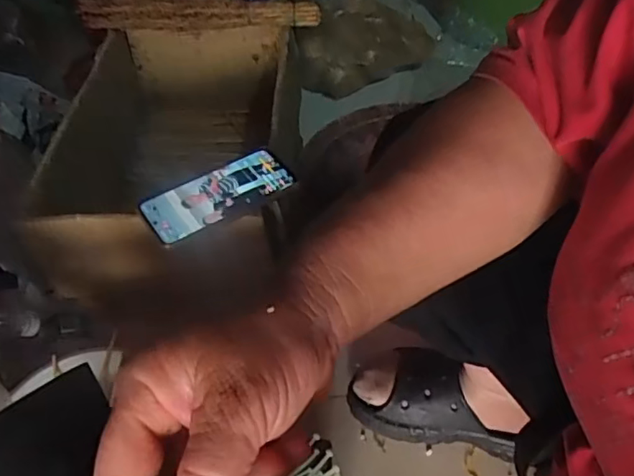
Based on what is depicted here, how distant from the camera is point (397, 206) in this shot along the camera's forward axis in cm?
27.4

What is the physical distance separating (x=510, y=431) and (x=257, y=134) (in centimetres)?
66.1

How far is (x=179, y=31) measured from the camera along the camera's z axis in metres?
0.867

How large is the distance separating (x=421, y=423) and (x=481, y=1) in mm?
899

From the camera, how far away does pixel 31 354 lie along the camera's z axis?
697 millimetres

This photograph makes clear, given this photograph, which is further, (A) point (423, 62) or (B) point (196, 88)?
(A) point (423, 62)

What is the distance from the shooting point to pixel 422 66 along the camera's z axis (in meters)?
1.147

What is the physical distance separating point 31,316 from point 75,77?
566 mm

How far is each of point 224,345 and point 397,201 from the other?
10.9cm

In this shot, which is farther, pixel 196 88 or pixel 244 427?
pixel 196 88

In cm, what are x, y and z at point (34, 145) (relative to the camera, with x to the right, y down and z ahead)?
(-42.1, -13.8, 87.3)

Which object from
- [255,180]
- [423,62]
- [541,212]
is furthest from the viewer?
[423,62]

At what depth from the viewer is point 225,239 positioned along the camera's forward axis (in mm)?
604

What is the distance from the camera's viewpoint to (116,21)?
857 millimetres

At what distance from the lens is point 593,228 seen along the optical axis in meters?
0.248

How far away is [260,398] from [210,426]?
0.020 metres

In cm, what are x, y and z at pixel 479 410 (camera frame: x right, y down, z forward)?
(19.0, 20.1, 65.2)

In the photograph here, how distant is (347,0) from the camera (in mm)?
1126

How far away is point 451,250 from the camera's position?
0.289 meters

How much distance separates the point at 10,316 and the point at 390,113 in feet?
1.973

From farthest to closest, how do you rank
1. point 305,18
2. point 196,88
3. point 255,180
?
point 196,88, point 305,18, point 255,180

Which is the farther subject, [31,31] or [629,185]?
[31,31]

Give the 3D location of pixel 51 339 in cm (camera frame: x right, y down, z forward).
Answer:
(-31.5, 12.0, 69.3)
